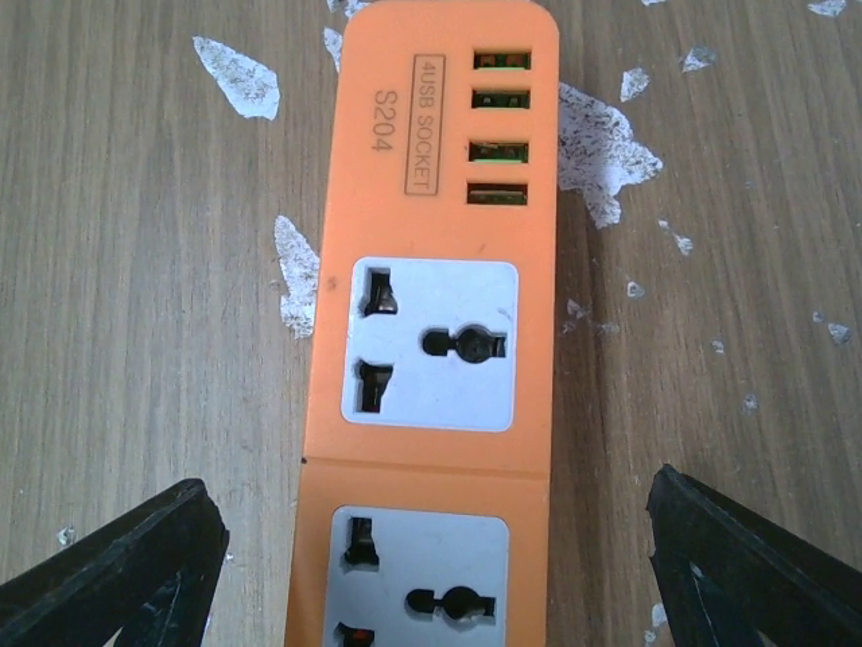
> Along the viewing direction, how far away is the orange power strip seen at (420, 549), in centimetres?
9.8 centimetres
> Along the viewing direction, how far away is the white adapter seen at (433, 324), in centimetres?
10.6 centimetres
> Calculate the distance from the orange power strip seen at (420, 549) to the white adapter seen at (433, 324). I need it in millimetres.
43 millimetres
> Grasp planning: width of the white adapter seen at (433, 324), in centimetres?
3.3 centimetres
